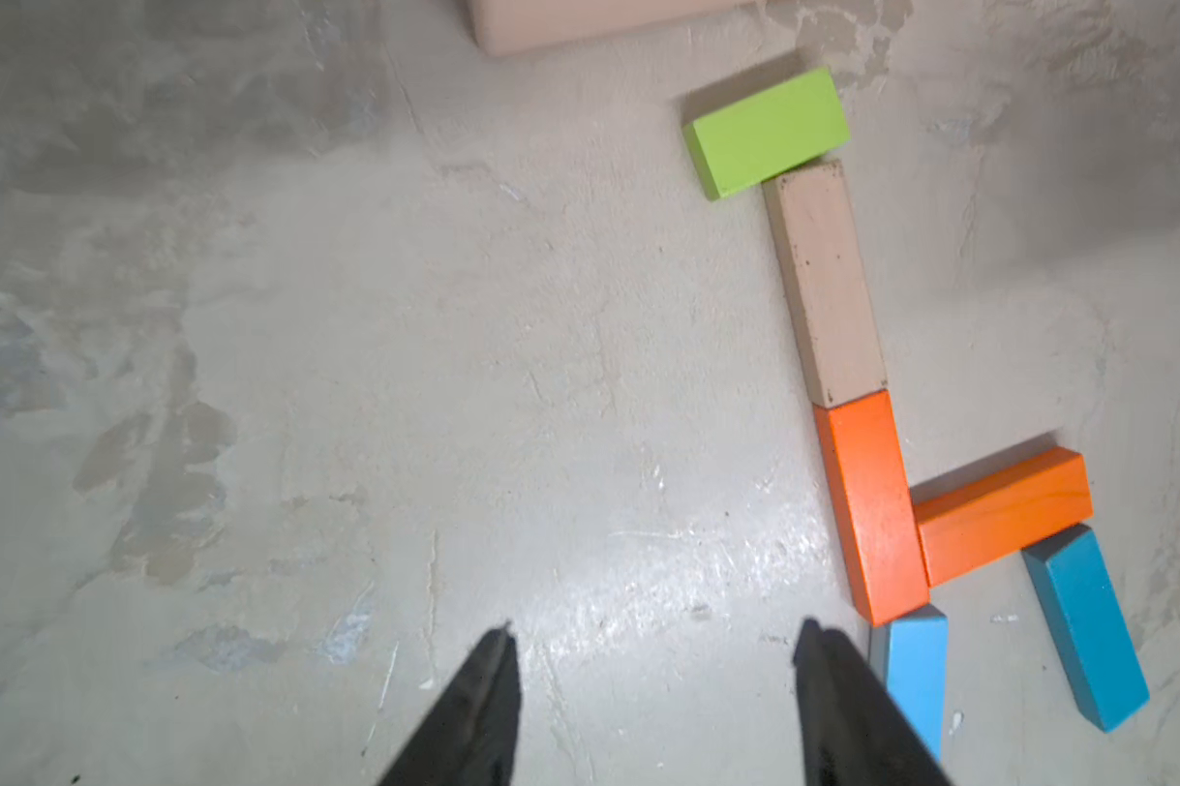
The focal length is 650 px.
Q1. depth of the tan wooden block at pixel (807,196)
Use meters.
A1. 0.256 meters

Q2. How wide must the gripper open to fit around the tan wooden block at pixel (807,196)? Use meters.
A2. 0.033 meters

Q3. Planning a pinch grasp on the orange block at pixel (878,531): how wide is it? Use meters.
A3. 0.032 meters

Q4. Say which is physically larger, the green block at pixel (788,124) or the orange block at pixel (878,531).
A4. The orange block

Q5. Estimate the distance from the camera to the orange block at pixel (878,531). Use meters.
A5. 0.271 meters

Q6. At what distance from the camera does the green block at pixel (788,124) appear? Use meters.
A6. 0.252 meters

